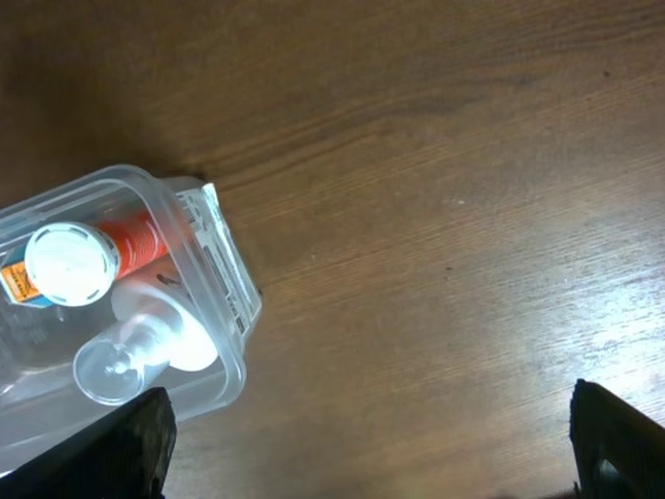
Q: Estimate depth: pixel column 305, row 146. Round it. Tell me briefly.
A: Pixel column 305, row 146 lies at roughly 30cm from the camera.
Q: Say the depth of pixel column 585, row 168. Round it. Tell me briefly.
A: Pixel column 585, row 168 is at a depth of 29cm.
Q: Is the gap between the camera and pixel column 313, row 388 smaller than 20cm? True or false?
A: false
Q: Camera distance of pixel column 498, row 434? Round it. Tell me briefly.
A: Pixel column 498, row 434 is at a depth of 34cm.
